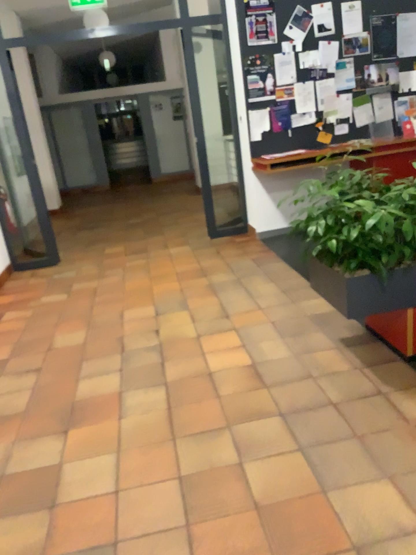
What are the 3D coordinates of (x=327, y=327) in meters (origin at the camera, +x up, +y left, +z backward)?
(-0.35, -0.76, -2.94)

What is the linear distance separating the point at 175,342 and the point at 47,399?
33.7 inches

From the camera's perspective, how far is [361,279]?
2240 mm

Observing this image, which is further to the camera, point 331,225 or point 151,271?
point 151,271

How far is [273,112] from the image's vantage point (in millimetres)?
4879

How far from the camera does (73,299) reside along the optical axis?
13.4 ft

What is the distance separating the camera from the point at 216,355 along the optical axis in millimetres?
2791

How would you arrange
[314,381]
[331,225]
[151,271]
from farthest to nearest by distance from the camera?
[151,271] → [314,381] → [331,225]

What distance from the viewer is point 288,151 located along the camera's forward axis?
481 centimetres

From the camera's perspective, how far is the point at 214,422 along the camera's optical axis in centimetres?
217

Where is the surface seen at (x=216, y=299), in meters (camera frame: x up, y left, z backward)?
(-0.22, -0.08, -3.66)

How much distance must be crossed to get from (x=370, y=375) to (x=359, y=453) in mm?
590

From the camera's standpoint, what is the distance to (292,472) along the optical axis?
1.80 metres

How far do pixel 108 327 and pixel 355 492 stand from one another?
217 cm

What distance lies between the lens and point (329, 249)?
7.27 feet

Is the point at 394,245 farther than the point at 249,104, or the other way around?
the point at 249,104

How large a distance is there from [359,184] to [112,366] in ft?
5.84

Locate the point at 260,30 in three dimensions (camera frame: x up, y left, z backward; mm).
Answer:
(2388, -525, -4605)

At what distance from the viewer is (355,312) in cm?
228

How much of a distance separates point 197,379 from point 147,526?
0.98 m

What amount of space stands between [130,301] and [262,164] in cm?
201

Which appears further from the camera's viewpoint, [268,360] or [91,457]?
[268,360]

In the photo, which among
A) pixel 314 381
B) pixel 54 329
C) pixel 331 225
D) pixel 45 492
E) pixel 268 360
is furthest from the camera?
pixel 54 329
